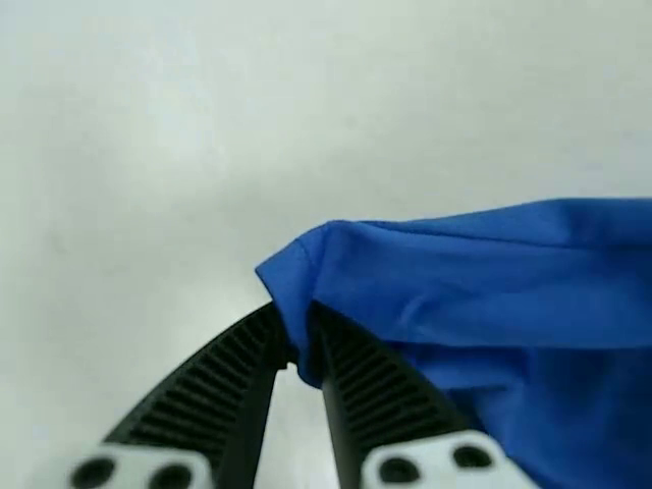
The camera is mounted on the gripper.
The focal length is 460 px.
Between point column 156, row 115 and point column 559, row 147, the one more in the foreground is point column 559, row 147.
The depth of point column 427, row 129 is 23 cm.
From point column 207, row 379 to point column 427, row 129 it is 17 cm.
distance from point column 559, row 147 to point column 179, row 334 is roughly 21 cm
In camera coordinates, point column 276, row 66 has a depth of 24 cm.
